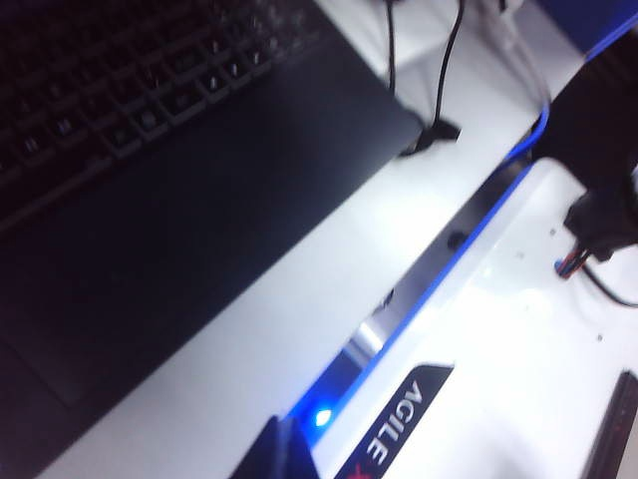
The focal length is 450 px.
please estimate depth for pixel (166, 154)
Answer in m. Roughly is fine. 0.25 m
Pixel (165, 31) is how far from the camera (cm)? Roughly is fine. 27 cm
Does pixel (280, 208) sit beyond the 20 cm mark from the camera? yes
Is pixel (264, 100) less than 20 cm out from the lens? no
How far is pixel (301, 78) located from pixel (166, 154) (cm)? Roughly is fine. 10 cm
